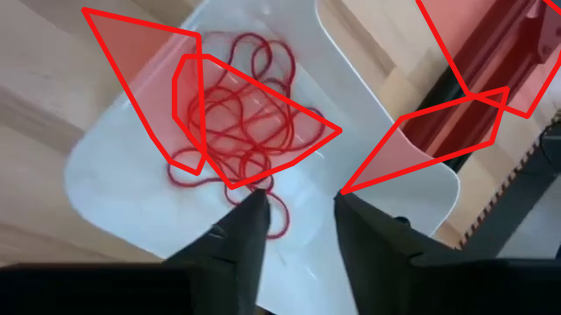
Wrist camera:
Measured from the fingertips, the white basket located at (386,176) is 130 millimeters away.
